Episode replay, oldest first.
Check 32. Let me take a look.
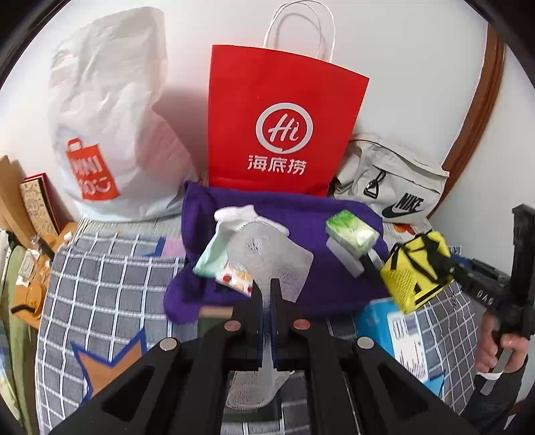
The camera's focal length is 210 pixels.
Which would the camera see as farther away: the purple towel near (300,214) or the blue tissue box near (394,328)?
the purple towel

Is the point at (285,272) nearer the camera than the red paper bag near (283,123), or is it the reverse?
the point at (285,272)

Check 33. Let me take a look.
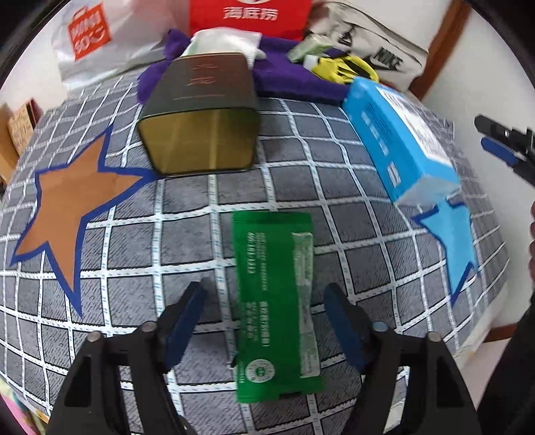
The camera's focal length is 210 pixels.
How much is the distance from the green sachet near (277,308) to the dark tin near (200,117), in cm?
roughly 12.5 cm

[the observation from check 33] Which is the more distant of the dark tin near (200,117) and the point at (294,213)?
the point at (294,213)

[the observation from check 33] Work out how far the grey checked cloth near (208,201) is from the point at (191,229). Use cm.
roughly 2.4 cm

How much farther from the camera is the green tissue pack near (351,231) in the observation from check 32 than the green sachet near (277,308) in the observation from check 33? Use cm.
17.4 cm

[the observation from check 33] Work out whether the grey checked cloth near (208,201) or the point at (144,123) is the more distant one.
the grey checked cloth near (208,201)

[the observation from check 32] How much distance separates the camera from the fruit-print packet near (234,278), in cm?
roughly 25.7 cm

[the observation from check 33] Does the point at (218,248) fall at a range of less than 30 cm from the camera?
yes

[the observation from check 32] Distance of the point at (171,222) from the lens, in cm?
roughly 32.5 cm

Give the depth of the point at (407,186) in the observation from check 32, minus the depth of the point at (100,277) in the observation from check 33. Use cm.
24.7 cm

